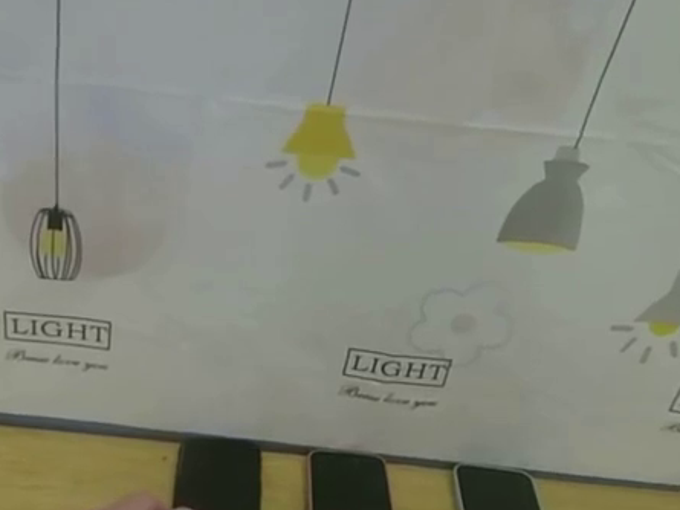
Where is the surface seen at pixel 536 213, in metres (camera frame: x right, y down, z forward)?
(0.149, -0.035, 0.622)

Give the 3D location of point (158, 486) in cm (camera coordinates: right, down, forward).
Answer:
(-15.5, 22.1, 63.1)

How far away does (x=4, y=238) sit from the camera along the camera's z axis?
576 mm

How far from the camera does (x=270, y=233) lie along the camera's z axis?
60.2 cm

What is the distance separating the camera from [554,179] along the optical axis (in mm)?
610

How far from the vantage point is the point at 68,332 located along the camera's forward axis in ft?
2.05

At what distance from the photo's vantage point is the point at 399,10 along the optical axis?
52.7 centimetres

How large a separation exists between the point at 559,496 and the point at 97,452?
41.6 centimetres

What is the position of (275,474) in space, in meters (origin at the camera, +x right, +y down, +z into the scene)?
(-0.059, 0.221, 0.680)

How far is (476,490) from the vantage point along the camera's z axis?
69.6cm

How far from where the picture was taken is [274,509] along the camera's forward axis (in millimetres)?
649

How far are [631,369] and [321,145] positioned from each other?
0.35 metres

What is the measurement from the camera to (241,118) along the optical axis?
552mm

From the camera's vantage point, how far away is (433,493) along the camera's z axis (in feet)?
2.24
